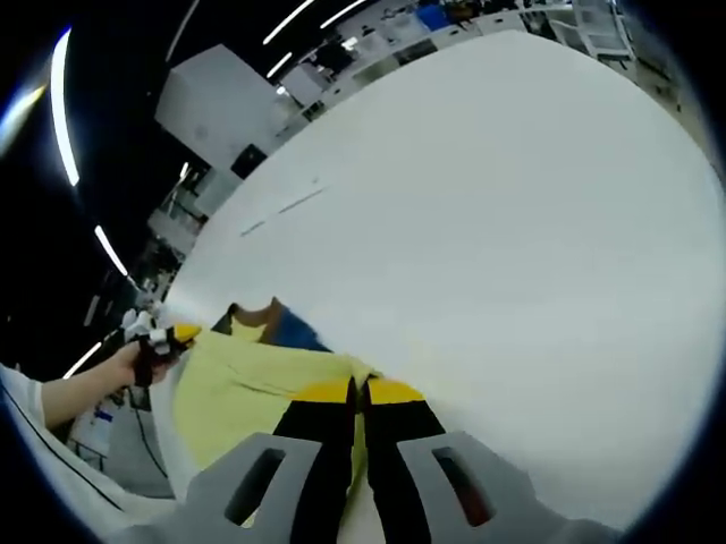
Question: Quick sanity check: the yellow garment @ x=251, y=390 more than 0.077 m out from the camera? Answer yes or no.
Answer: Yes.

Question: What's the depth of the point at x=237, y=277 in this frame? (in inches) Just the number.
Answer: 14.2

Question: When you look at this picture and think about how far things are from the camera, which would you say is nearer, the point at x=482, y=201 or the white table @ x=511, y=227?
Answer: white table @ x=511, y=227

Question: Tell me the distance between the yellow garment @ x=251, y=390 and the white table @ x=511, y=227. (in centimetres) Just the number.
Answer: 22.9

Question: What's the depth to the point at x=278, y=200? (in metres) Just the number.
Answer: 0.429

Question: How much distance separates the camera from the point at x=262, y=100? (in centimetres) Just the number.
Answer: 241.1

